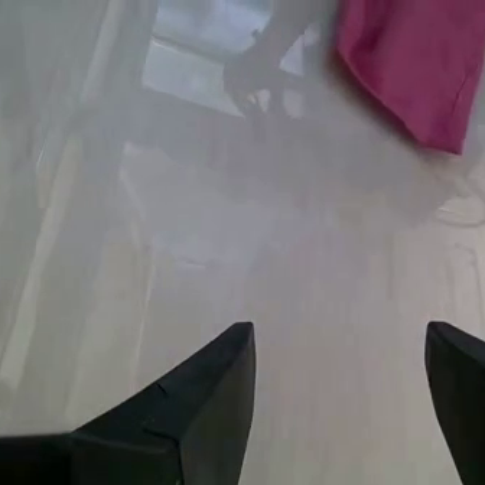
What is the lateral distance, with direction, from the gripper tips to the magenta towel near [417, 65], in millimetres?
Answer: right by 65 millimetres
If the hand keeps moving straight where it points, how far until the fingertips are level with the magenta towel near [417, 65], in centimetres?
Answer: approx. 23.2 centimetres
